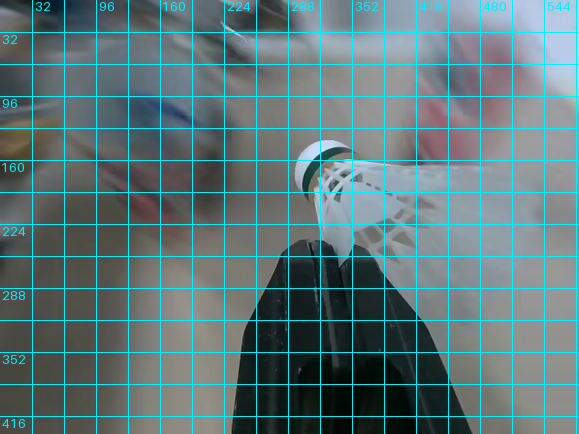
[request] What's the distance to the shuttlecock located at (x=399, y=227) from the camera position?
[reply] Looks like 12.0 centimetres.
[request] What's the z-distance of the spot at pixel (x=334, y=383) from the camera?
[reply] It's about 5.8 centimetres away.
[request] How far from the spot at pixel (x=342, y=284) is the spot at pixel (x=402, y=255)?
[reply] About 5.6 centimetres.
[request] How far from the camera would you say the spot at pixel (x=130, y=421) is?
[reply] The camera is 17.1 centimetres from the spot at pixel (x=130, y=421).
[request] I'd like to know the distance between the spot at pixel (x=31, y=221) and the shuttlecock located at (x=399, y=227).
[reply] Looks like 26.8 centimetres.
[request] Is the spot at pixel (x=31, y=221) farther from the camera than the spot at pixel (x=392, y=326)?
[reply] yes
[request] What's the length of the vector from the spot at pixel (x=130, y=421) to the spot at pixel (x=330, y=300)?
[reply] About 15.9 centimetres apart.
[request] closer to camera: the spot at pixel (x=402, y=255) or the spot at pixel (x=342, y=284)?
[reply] The nearer one is the spot at pixel (x=342, y=284).
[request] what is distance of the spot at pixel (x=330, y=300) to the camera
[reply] 6.7 centimetres.
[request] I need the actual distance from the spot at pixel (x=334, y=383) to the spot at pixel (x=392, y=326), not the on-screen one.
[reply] Estimated: 1.4 centimetres.
